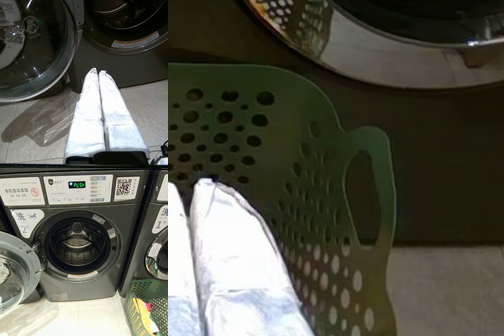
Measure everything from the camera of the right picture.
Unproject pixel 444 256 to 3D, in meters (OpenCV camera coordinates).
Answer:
(0.148, 0.130, 1.103)

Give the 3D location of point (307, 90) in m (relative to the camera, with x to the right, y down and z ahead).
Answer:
(-0.035, -0.082, 0.780)

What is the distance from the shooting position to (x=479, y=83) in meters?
0.829

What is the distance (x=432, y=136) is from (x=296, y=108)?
19.5 centimetres

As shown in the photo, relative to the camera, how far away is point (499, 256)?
113.3 cm

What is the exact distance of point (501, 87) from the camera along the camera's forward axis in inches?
34.18

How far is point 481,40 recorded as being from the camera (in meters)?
0.791

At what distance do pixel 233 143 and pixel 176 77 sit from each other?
0.373 ft

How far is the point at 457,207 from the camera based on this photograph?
103.4 centimetres

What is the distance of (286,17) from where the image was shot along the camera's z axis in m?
0.727

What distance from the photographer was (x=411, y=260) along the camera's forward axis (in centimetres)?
107.8

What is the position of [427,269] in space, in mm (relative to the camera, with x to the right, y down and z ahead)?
(122, 146, 1074)

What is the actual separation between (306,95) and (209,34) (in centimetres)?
12.4

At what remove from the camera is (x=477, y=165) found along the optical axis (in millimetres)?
971

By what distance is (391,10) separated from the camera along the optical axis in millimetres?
770

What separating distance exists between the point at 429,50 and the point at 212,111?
0.230 m
